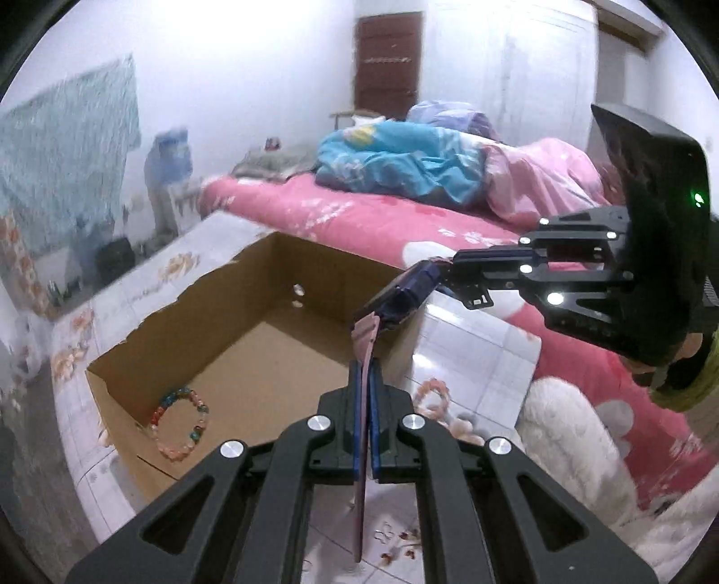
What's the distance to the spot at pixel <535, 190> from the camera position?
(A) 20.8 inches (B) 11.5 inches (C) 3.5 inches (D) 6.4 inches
A

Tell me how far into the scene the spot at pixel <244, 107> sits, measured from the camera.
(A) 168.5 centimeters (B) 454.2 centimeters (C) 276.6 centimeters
A

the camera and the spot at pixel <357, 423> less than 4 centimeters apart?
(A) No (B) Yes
A

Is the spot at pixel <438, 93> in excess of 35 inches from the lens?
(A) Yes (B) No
A

